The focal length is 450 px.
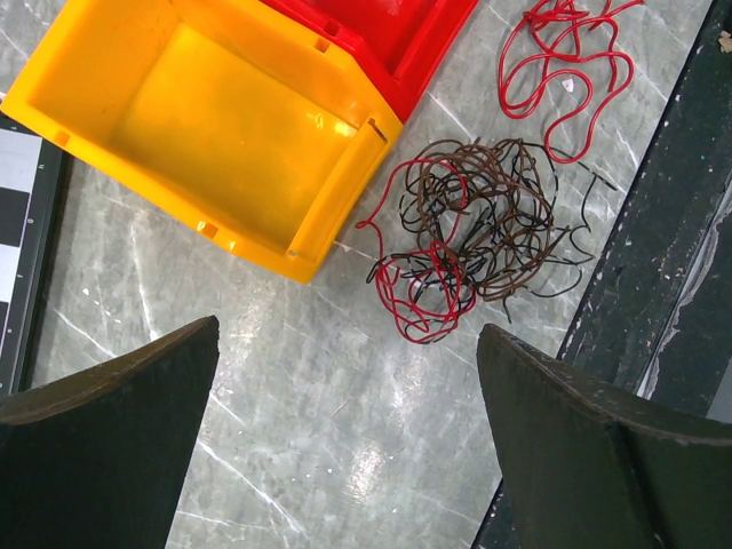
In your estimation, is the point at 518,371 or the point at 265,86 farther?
the point at 265,86

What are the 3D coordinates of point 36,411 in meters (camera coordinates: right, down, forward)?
(-0.054, 0.022, 0.073)

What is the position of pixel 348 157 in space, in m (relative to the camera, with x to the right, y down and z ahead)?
(-0.010, -0.072, 0.268)

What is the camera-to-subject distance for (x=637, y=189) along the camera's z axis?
0.323 meters

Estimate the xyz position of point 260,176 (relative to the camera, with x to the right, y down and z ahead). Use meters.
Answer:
(-0.072, -0.069, 0.307)

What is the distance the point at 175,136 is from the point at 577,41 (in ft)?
0.947

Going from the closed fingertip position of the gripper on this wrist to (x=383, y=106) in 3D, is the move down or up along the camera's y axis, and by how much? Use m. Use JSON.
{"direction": "up", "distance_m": 0.118}

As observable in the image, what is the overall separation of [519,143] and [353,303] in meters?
0.154

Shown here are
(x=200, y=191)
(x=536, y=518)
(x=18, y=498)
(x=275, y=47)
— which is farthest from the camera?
(x=200, y=191)

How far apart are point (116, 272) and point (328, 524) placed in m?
0.231

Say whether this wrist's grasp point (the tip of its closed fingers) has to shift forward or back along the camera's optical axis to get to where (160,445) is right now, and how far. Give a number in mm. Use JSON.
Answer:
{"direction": "back", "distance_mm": 41}

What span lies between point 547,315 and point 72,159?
0.349m

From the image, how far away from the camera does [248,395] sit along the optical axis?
0.312 metres

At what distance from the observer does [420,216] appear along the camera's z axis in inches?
12.42

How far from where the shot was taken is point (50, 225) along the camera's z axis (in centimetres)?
28.8

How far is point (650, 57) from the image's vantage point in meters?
0.322

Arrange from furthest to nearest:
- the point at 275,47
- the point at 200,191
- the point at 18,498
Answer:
the point at 200,191 > the point at 275,47 > the point at 18,498

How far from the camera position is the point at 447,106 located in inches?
12.40

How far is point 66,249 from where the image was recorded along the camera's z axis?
0.303m

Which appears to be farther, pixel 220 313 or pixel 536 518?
pixel 220 313

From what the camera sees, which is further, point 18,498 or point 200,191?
point 200,191

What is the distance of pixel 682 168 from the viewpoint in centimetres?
32.4

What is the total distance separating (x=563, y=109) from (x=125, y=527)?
34.5cm

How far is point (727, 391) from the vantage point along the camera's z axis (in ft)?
1.069

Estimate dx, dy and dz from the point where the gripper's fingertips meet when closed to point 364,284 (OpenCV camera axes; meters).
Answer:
(0.006, -0.013, 0.165)

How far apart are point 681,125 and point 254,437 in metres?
0.381

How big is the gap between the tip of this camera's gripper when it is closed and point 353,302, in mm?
165
